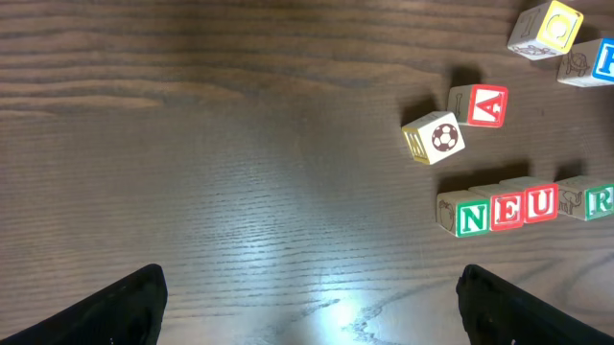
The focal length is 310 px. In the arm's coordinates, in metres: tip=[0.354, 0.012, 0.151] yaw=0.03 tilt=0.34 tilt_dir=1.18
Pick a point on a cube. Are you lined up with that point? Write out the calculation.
Cube: at (547, 28)
Where the gripper would land: (279, 185)
Offset right in the image ≈ 0.196 m
Offset up in the image ≈ 0.121 m
Image right, in the arm's axes = (cos(yaw), sin(yaw)) = (cos(0.03), sin(0.03)) = (1.000, 0.030)
Image up, in the arm's axes = (-sin(yaw), cos(yaw)) = (-0.030, 1.000)
Move = offset right × image right + offset up × image up = 0.196 × (1.000, 0.030) + 0.121 × (-0.030, 1.000) = (0.192, 0.127) m
New position = tip + move = (0.354, 0.012) + (0.192, 0.127) = (0.546, 0.139) m
Distance to move = √(0.192² + 0.127²) = 0.230 m
Lined up (within 0.02 m)? 0.230 ≥ 0.02, so no
